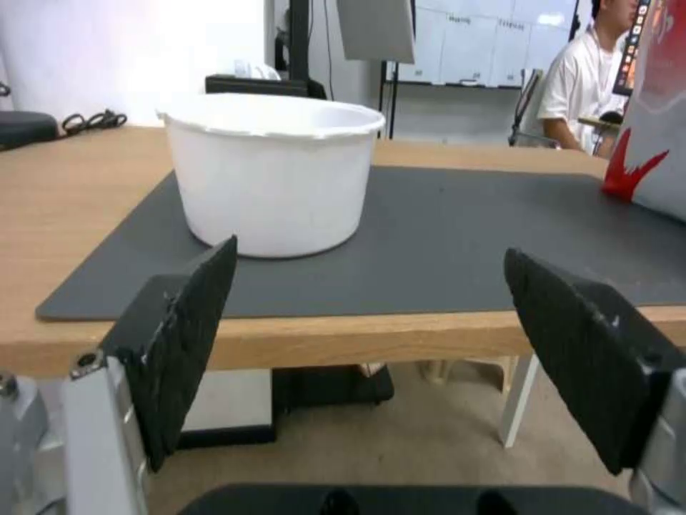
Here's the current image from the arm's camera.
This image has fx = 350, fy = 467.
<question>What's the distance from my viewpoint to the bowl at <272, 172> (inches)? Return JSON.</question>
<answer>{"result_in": 11.6}</answer>
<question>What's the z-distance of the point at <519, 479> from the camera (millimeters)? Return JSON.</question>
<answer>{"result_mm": 1123}</answer>
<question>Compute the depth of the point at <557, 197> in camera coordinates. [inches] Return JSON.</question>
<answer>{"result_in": 22.8}</answer>
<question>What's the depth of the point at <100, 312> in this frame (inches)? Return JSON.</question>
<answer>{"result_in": 10.1}</answer>
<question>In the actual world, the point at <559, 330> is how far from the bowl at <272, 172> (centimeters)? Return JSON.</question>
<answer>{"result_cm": 24.1}</answer>
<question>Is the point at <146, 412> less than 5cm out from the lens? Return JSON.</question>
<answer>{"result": false}</answer>
